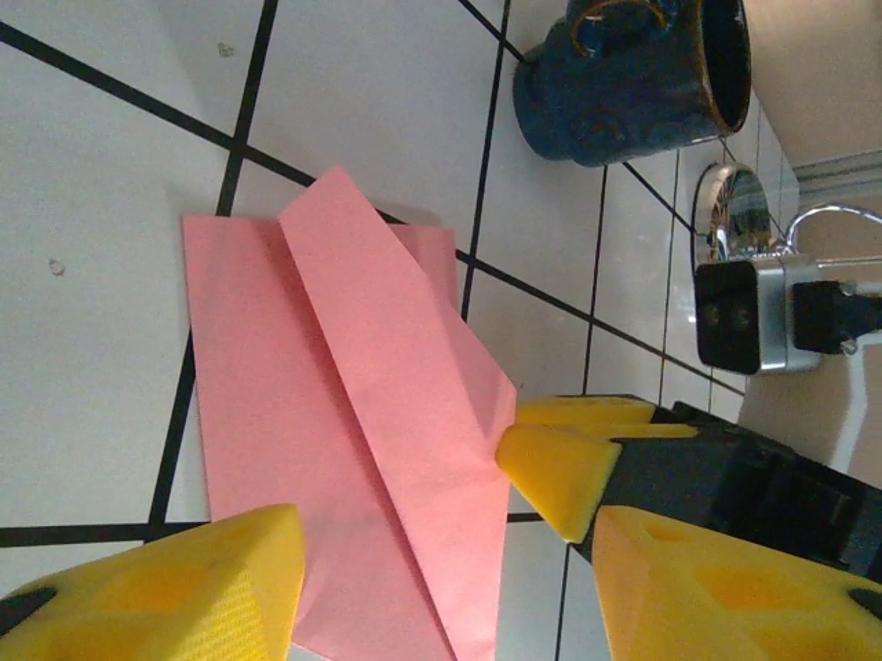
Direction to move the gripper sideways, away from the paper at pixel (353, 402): right.
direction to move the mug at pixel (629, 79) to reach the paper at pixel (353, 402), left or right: left
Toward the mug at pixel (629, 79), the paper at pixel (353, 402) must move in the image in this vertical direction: up.
